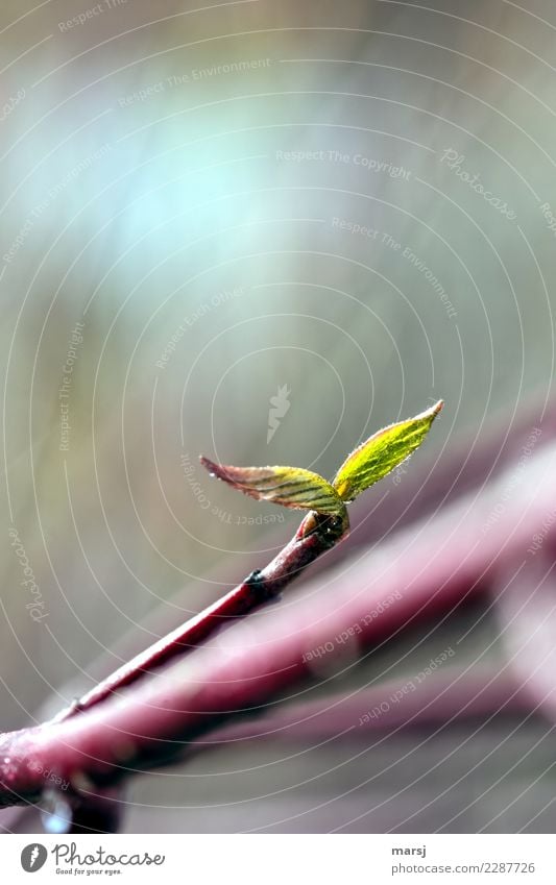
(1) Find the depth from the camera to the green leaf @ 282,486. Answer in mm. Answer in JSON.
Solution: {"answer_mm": 126}
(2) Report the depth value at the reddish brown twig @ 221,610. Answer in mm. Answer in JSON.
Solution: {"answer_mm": 136}
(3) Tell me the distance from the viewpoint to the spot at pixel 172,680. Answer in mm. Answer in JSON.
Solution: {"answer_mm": 144}
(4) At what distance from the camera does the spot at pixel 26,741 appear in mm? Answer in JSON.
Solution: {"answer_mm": 140}
